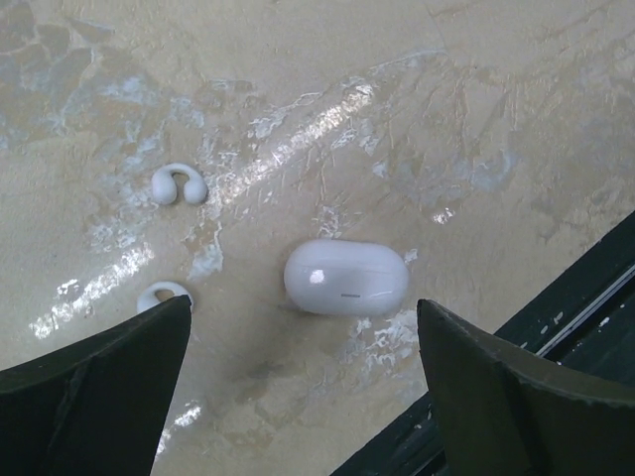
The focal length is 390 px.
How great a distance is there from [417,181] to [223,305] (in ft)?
0.436

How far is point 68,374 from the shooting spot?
2.95 inches

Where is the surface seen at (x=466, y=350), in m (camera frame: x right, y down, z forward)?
(0.036, 0.027, 0.096)

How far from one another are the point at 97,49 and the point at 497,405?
24.2 centimetres

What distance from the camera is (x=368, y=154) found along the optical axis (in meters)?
0.226

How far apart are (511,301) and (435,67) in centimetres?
15.1

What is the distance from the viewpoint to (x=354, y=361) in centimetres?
22.5

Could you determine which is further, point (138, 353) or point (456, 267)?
point (456, 267)

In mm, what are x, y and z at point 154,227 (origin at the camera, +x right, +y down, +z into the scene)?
(-92, -7, 208)

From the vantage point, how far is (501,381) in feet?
0.255

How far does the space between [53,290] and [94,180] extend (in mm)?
61

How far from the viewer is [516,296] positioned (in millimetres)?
240

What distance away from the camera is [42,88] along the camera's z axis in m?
0.200

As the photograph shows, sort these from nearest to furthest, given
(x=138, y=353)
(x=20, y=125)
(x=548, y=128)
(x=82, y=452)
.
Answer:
(x=82, y=452) → (x=138, y=353) → (x=20, y=125) → (x=548, y=128)

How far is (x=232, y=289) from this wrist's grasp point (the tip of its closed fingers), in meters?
0.079

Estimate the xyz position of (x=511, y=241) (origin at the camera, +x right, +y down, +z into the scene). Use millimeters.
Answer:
(117, 0, 240)

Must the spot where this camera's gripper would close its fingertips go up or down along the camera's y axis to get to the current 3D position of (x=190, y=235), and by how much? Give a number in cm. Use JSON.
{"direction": "up", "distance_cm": 2.7}

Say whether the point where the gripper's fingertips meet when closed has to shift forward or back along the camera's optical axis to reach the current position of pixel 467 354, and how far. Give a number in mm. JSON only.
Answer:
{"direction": "back", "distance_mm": 53}

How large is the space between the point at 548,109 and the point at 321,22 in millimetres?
152

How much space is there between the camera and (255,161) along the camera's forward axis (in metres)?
0.216

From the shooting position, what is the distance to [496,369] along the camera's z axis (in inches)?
3.17

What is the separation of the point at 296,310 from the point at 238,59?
0.145 meters

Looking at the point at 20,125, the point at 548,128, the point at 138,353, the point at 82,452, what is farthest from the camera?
the point at 548,128

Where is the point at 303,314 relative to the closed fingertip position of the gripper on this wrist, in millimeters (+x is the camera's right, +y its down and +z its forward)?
(-4, 18, 72)

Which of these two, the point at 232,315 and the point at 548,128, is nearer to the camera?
the point at 232,315

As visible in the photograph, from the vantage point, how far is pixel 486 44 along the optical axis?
23.7cm
